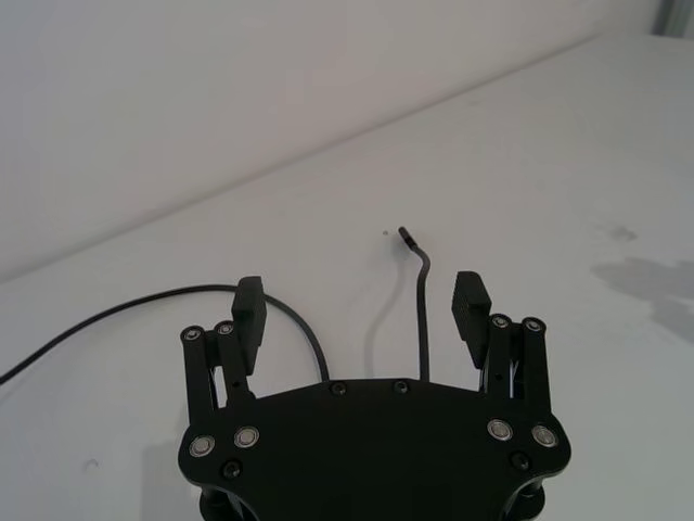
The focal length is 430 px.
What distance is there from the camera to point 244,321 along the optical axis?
0.502ft

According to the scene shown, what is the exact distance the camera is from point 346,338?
314 mm

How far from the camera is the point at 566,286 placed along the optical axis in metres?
0.313

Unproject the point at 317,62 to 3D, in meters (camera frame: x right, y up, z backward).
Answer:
(-0.030, 0.207, -0.440)

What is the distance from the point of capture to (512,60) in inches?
24.17

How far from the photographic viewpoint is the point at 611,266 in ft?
1.055

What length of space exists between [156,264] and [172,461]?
19.9 centimetres

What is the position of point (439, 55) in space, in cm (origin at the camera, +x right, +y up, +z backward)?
(11.8, 25.9, -53.2)

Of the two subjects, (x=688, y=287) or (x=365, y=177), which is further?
(x=365, y=177)

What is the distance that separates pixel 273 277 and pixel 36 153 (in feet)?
0.693

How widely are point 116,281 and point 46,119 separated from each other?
0.145 m

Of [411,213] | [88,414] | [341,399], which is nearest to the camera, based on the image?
[341,399]

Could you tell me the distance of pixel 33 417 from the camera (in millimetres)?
298

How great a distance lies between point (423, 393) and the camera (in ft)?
0.358

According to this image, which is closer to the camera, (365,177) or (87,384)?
(87,384)

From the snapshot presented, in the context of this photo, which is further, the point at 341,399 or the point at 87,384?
the point at 87,384

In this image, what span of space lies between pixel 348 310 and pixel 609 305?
186mm

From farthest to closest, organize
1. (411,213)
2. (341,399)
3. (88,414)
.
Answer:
1. (411,213)
2. (88,414)
3. (341,399)

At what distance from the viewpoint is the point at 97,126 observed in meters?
0.349

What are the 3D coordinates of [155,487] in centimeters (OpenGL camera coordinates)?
(-11.4, -13.5, -25.2)

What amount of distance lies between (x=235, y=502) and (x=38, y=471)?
0.255 meters

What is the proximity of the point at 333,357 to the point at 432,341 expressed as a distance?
0.231 feet

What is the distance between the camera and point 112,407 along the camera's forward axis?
299mm
